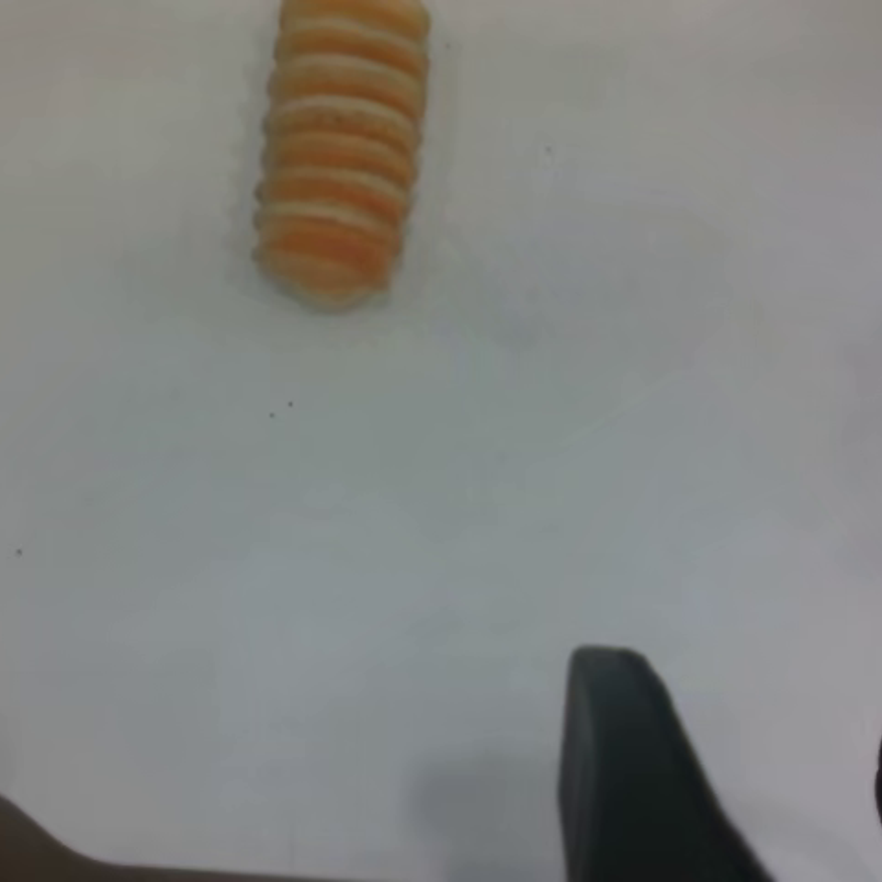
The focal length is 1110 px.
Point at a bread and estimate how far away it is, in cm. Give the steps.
Pixel: (342, 124)
Edges: (268, 140), (416, 159)
Size in pixels = sqrt((416 - 268)^2 + (159 - 140)^2) = 149 px
Physical size ≈ 5.9 cm
Distance from the camera = focal length * physical size / size in pixels = 1110 * 5.9 / 149 = 44.0 cm
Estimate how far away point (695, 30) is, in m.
0.488
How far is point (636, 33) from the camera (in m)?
0.488
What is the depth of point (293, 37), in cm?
44.8
